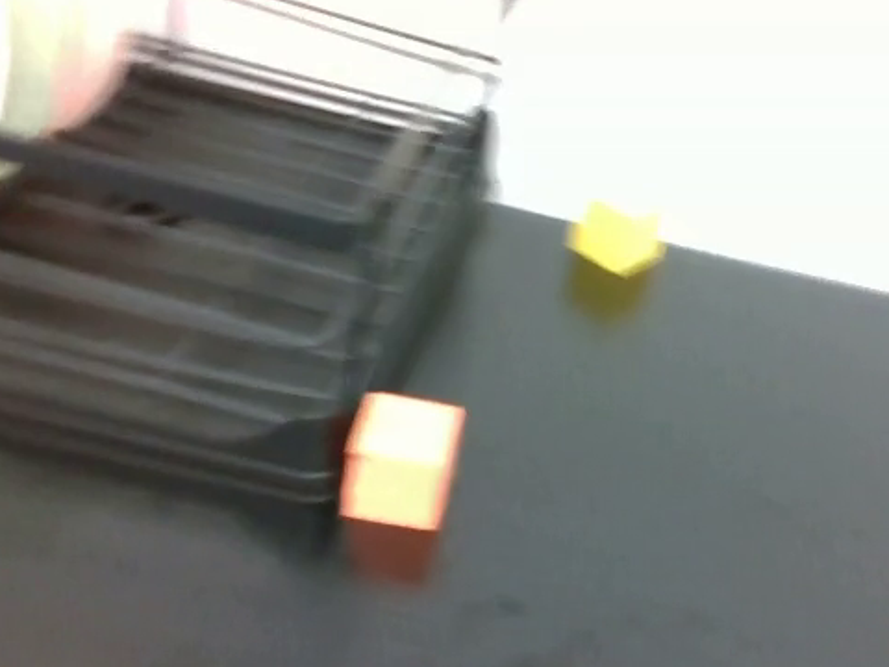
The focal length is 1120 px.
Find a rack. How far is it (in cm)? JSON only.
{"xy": [197, 269], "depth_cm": 54.2}
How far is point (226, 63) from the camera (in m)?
0.680
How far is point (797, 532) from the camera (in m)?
0.486
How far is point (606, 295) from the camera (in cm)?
59.8
